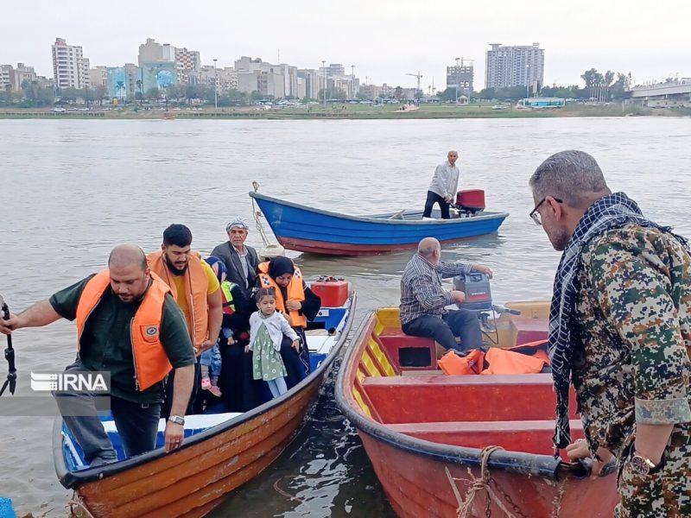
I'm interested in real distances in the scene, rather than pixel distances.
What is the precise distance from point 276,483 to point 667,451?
3.93 m

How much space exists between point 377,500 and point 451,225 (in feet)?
32.6

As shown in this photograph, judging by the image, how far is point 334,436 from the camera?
21.1 feet

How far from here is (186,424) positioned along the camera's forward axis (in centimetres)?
519

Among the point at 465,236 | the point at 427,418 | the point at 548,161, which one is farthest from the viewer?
the point at 465,236

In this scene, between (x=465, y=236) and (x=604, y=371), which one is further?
(x=465, y=236)

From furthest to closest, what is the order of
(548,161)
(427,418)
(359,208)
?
1. (359,208)
2. (427,418)
3. (548,161)

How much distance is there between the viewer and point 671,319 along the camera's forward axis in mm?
2037

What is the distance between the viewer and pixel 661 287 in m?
2.05

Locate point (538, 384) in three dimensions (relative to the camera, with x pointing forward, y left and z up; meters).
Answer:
(5.20, -1.36, -0.89)

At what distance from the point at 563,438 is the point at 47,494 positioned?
4275 mm

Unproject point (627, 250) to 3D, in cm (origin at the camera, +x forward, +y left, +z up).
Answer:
(211, -81, 2)

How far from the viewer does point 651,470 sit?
2219 millimetres

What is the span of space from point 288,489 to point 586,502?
256 cm

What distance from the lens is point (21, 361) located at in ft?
27.9

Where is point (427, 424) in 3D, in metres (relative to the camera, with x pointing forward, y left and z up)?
(4.52, -0.50, -1.01)

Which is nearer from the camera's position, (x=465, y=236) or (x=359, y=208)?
(x=465, y=236)

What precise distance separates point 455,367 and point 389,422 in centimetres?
83

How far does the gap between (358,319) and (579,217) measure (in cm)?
816

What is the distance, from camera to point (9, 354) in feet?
13.5

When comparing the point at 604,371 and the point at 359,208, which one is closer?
the point at 604,371

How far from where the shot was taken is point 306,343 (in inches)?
248

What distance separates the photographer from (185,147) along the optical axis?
4841 cm
